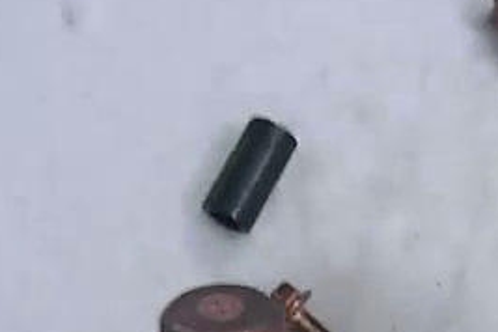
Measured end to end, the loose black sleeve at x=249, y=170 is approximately 4 centimeters.
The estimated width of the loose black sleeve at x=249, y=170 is 2 centimeters.
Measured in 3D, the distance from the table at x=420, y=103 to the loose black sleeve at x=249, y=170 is 7 centimeters.
